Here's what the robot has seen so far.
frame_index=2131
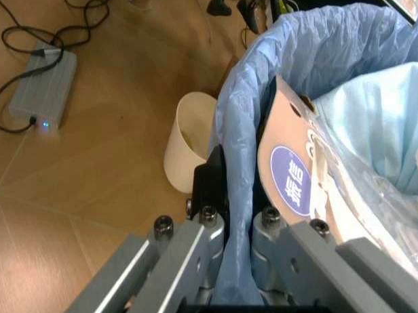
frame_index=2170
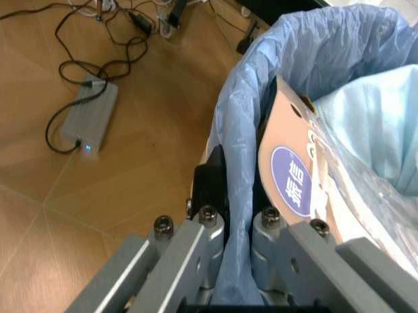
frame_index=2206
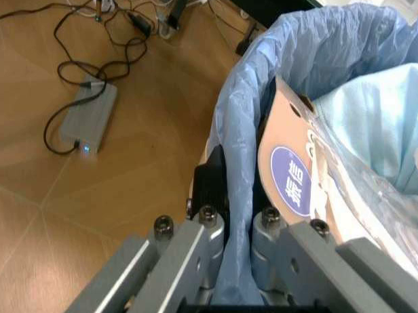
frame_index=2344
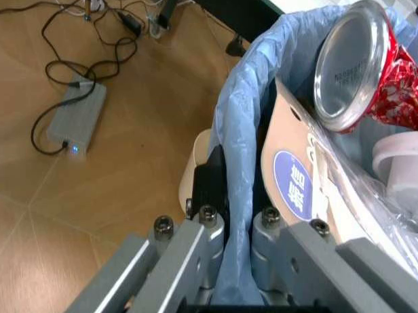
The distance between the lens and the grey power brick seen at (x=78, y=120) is 86 cm.
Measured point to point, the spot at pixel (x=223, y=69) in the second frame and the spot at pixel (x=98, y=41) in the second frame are 73 cm apart.
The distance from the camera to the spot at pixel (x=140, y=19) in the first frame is 118 cm.
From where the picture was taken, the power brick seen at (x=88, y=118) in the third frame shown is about 86 cm away.
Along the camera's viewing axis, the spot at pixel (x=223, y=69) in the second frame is 142 cm out.
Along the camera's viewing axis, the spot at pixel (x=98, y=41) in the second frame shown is 108 cm out.
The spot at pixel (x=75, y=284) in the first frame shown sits 64 cm from the camera.
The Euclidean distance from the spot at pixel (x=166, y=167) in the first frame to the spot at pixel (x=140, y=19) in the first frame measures 69 cm.
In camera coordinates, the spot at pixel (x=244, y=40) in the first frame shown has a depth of 158 cm.
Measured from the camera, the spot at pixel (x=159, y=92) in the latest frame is 115 cm away.
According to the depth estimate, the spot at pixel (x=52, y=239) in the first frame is 65 cm from the camera.
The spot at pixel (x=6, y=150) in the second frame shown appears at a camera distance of 73 cm.
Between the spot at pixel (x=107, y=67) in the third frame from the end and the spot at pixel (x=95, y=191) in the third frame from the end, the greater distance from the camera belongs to the spot at pixel (x=107, y=67) in the third frame from the end.
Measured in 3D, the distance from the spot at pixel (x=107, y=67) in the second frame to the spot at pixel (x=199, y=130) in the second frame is 50 cm.
